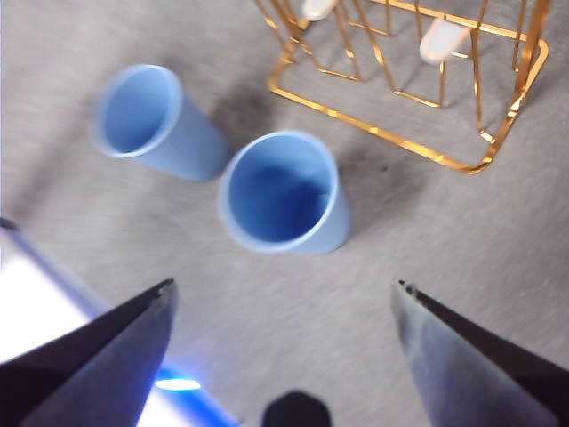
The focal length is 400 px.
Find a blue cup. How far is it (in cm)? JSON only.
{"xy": [148, 124], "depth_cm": 38.4}
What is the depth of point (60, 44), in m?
0.56
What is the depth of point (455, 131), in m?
0.34
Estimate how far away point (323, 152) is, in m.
0.27
